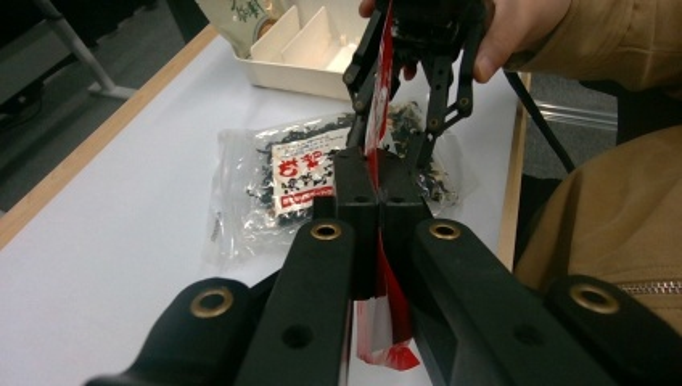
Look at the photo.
**Question:** How far does point (18, 29) lie from the point of view of this shot (cm)?
**Answer:** roughly 150.2 cm

**Question:** Depth check: which is nearer the camera, point (163, 177) or point (454, 184)?
**Answer:** point (454, 184)

**Question:** Distance between point (18, 29) and point (150, 314) please
Give it in cm.
**Answer:** roughly 188.3 cm

